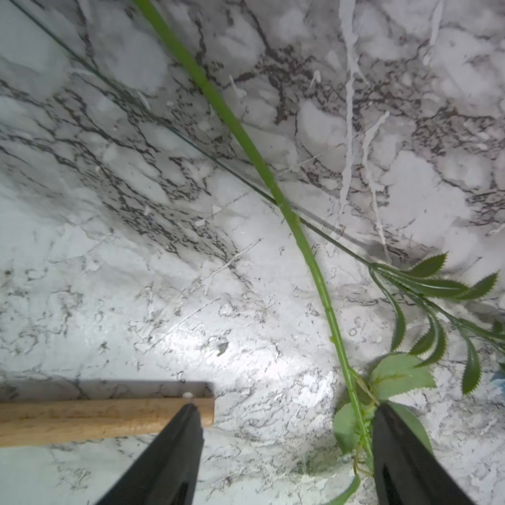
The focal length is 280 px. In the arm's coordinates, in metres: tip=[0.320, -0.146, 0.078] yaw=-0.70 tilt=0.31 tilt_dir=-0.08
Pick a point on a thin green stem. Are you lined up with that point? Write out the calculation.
Thin green stem: pixel (187, 64)
Where the gripper would land: (251, 319)
Offset right in the picture: about -0.023 m
Offset up in the picture: about 0.113 m
Picture right, in the arm's axes = (cos(yaw), sin(yaw)) = (cos(-0.70), sin(-0.70)) = (0.765, -0.644)
Picture up, in the arm's axes = (-sin(yaw), cos(yaw)) = (0.644, 0.765)
Move = offset right * picture right + offset up * picture up = -0.023 * (0.765, -0.644) + 0.113 * (0.644, 0.765) = (0.055, 0.101) m
Target = tip + move = (0.320, -0.146) + (0.055, 0.101) = (0.375, -0.045) m
Distance to move = sqrt(0.055^2 + 0.101^2) = 0.115 m
Lined up (within 0.02 m)? 0.115 >= 0.02, so no
